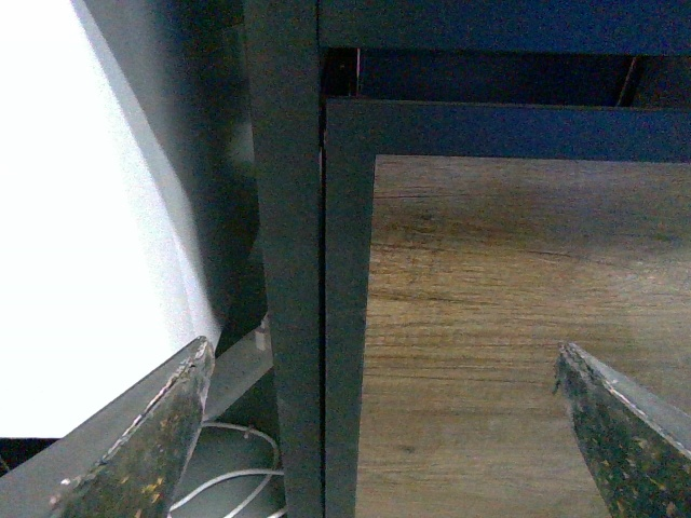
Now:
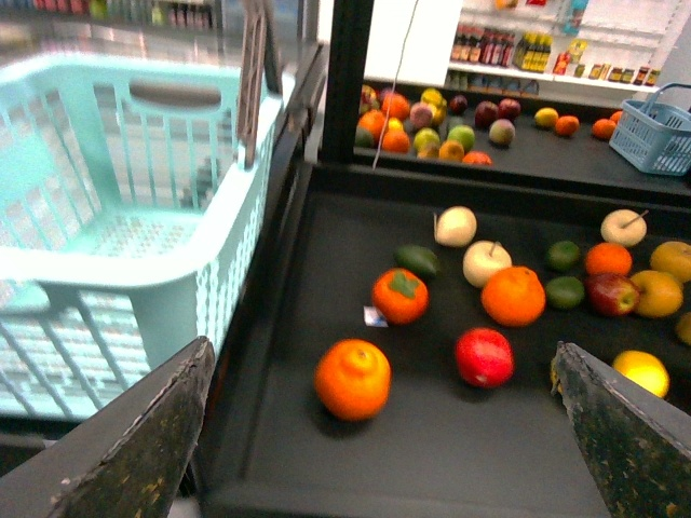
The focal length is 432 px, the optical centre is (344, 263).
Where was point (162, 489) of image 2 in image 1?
on the gripper
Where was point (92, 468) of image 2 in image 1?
on the gripper
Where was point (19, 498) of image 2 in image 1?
on the gripper
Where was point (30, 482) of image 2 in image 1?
on the gripper
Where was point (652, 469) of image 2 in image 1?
on the gripper
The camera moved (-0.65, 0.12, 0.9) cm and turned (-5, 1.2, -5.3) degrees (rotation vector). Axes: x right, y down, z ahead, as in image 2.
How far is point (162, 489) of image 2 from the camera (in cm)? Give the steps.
Match in image 1: it moves with the camera, so can't triangulate
Estimated depth: about 8.0 cm
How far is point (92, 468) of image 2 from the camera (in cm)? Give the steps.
Match in image 1: it moves with the camera, so can't triangulate
Estimated depth: about 6.1 cm
